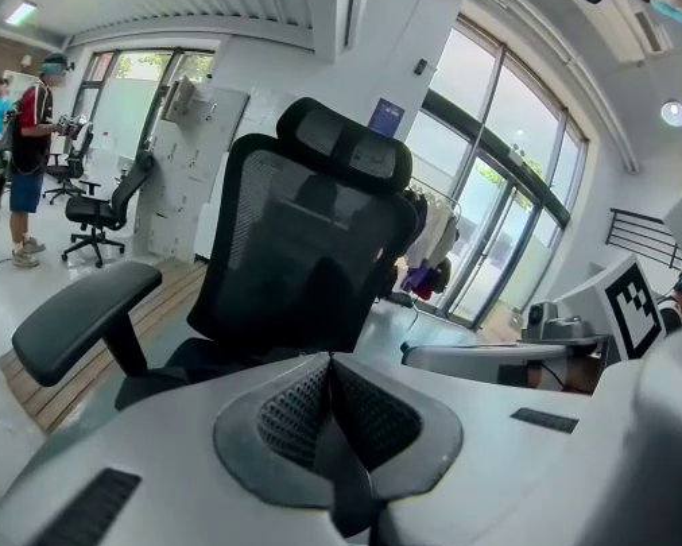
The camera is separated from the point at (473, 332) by 306.9 cm.
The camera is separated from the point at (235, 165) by 42.2 cm.
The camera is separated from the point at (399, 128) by 188.3 cm.
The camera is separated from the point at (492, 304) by 304.2 cm.
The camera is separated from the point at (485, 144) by 219.5 cm.
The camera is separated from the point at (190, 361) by 42.0 cm.
